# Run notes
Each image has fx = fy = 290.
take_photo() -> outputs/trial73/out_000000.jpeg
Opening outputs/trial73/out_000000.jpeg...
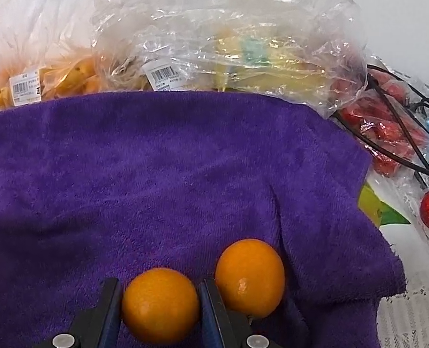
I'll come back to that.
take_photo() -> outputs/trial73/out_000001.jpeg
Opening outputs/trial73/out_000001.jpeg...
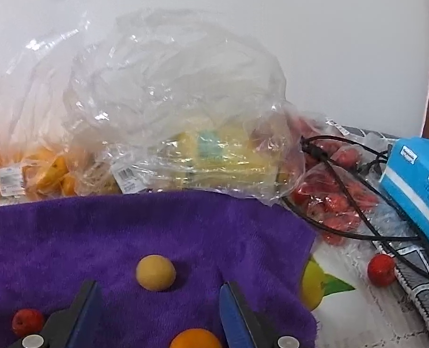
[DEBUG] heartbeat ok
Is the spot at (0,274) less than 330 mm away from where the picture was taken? yes
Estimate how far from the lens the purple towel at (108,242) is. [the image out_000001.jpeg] It's 234 mm away.
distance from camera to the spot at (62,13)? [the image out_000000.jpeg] The camera is 206 mm from the spot at (62,13).
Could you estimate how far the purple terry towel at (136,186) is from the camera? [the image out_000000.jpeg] 185 mm or so.
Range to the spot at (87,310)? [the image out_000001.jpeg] About 79 mm.
